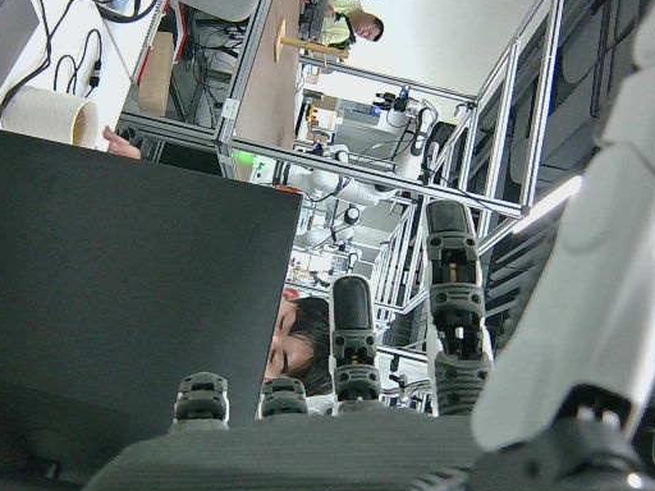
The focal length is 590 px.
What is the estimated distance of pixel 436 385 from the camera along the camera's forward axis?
0.179 m

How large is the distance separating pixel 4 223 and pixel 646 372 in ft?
1.724

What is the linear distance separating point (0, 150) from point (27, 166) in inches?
1.13

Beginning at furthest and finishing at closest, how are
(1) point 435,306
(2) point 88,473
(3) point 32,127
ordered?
(3) point 32,127
(2) point 88,473
(1) point 435,306

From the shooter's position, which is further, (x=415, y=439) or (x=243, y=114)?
(x=243, y=114)

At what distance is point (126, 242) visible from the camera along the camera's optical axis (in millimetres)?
492

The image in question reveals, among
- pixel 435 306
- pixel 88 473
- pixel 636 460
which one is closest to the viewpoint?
pixel 636 460

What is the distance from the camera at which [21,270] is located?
49.2cm

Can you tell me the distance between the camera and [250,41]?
7.504ft

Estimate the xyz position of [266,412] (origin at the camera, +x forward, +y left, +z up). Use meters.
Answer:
(0.210, 0.022, -0.060)

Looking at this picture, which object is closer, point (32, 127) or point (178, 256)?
point (178, 256)

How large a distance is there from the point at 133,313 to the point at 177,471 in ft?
1.425

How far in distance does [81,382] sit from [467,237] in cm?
39.0

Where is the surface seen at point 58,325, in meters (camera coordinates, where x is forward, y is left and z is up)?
(0.488, 0.225, -0.067)

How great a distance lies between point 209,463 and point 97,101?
3.444 feet

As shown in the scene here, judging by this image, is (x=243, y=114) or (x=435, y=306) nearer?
(x=435, y=306)

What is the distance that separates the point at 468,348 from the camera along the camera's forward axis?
7.18 inches

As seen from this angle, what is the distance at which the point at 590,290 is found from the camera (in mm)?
76

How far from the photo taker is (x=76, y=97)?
789 mm

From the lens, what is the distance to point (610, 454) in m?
0.068

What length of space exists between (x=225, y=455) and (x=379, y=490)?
0.073 feet

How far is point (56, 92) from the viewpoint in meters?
0.800

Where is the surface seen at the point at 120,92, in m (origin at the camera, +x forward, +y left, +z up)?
(1.115, 0.388, 0.287)
